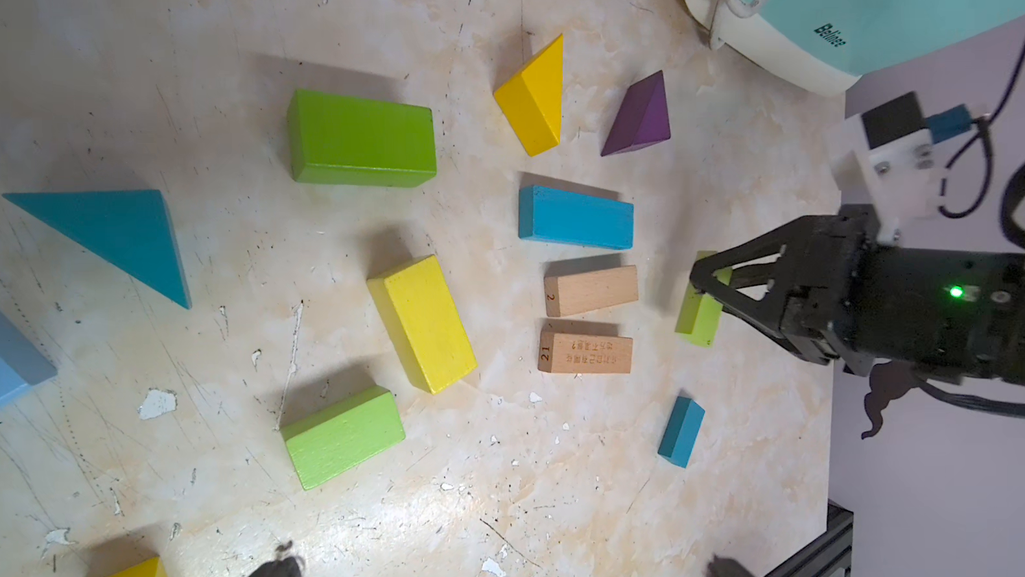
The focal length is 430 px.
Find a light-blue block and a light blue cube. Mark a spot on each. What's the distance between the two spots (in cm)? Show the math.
Light-blue block: at (560, 217), depth ≈ 27.0 cm
Light blue cube: at (690, 414), depth ≈ 36.3 cm
Gap across the image ≈ 17.9 cm
Depth gap = 36.3 − 27.0 = 9.3 cm
Straight-line distance = √(gap across the image² + depth gap²) = √(17.9² + 9.3²) = 20.2 cm
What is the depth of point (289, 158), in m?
0.202
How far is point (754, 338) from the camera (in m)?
0.436
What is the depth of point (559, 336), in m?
0.277
